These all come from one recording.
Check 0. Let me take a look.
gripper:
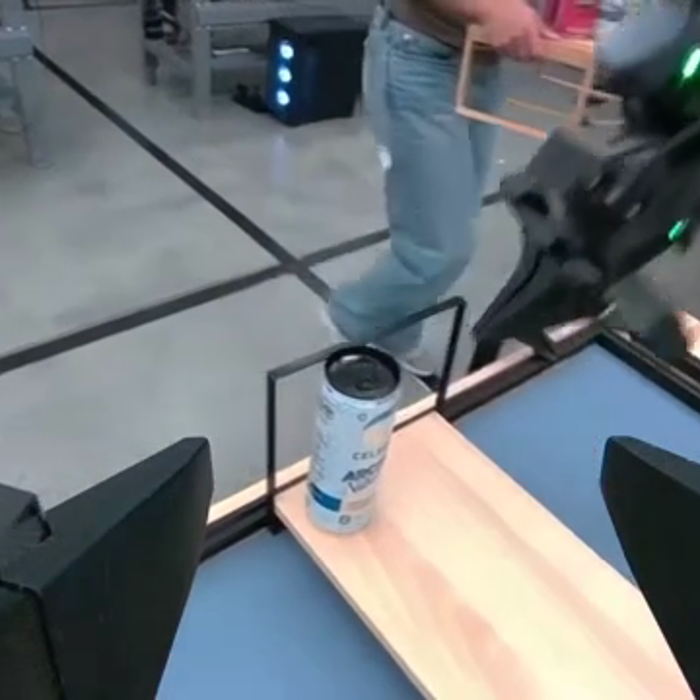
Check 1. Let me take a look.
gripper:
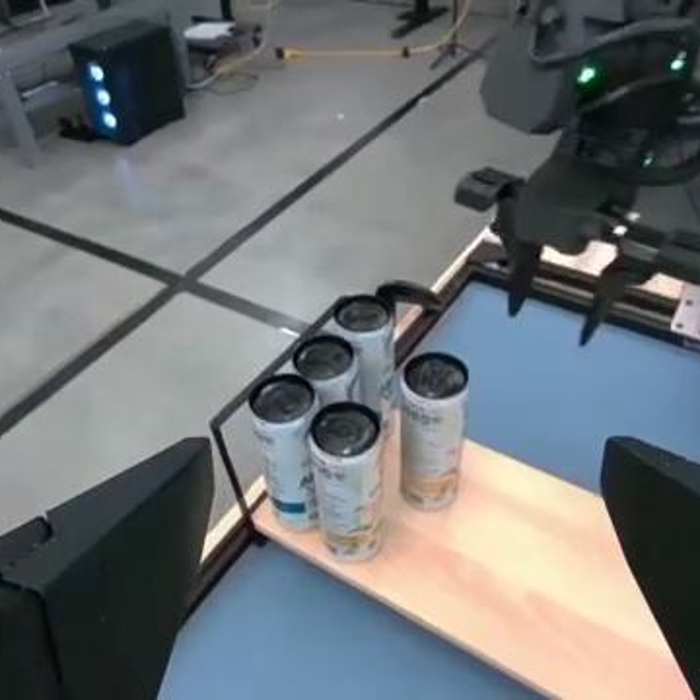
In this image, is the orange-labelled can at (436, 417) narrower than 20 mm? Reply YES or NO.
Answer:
NO.
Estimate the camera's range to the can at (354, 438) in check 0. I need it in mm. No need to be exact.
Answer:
439 mm.
